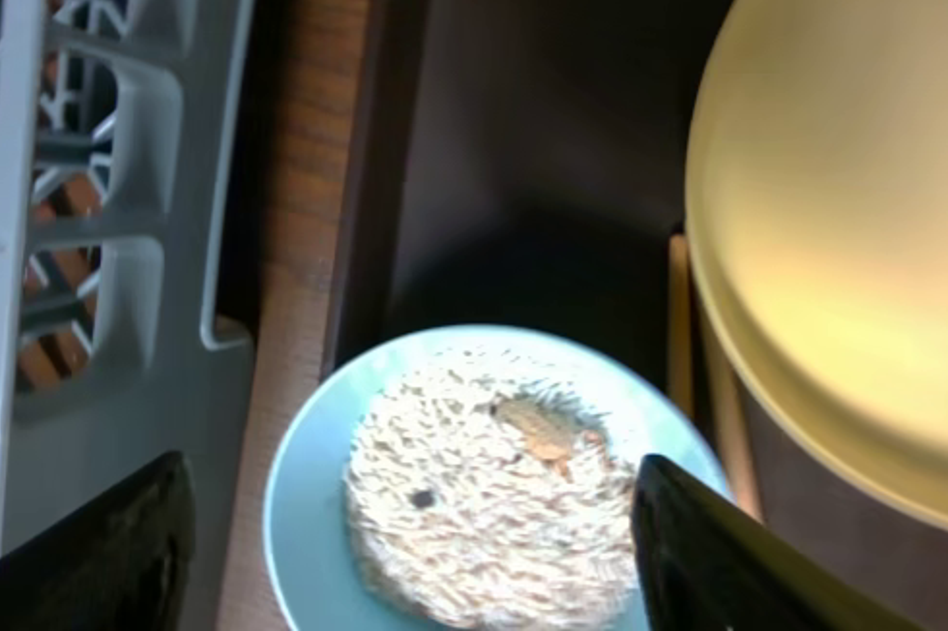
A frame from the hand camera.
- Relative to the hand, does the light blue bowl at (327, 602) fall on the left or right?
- The light blue bowl at (327, 602)? left.
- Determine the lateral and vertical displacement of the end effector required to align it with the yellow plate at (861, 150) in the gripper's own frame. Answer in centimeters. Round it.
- In the gripper's frame, pointing the fingers straight at the yellow plate at (861, 150) calls for a shift of 12 cm right and 3 cm up.
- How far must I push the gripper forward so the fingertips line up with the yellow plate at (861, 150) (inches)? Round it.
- 4 in more.
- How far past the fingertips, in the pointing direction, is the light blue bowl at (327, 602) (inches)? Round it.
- The light blue bowl at (327, 602) is 2 in ahead.
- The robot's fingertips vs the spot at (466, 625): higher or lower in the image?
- In the image, the robot's fingertips appear higher than the spot at (466, 625).
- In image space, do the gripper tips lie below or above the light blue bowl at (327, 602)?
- The gripper tips appear above the light blue bowl at (327, 602) in the picture.
